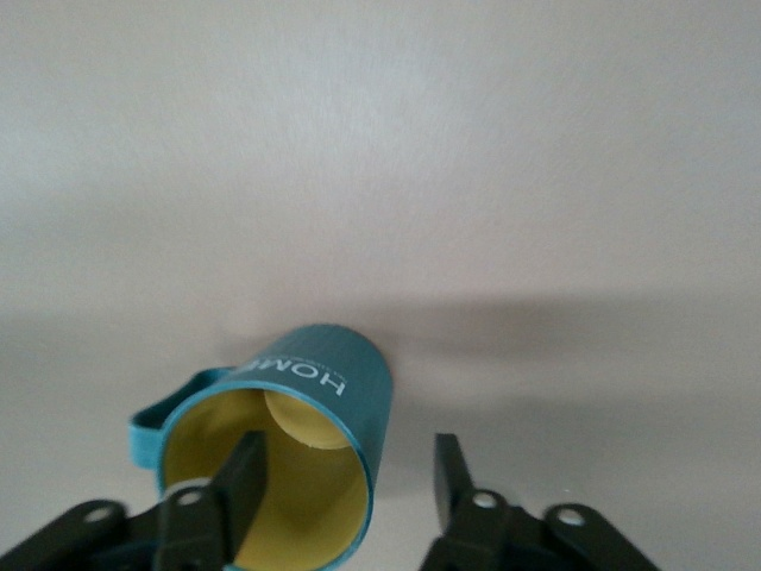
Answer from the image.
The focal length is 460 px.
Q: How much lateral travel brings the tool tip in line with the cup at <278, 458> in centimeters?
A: 4 cm to the left
